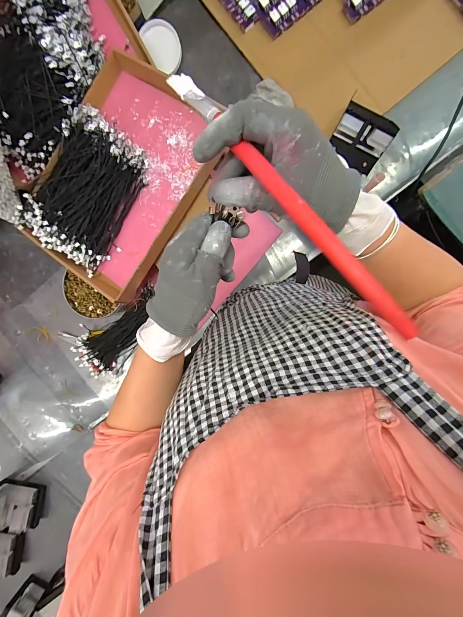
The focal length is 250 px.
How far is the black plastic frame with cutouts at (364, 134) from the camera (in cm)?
49.2
